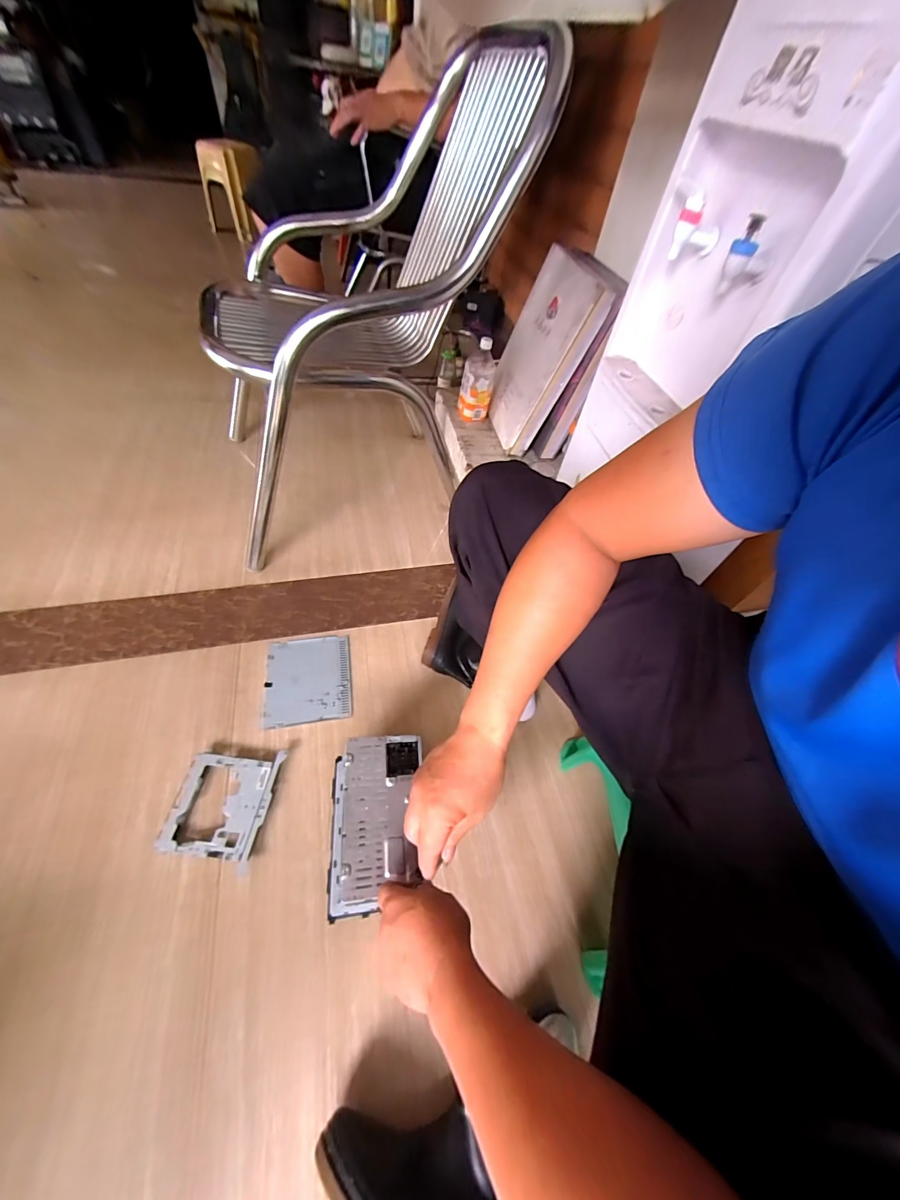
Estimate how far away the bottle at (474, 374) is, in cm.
118.1
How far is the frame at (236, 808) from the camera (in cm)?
64.3
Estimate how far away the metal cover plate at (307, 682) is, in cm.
79.1
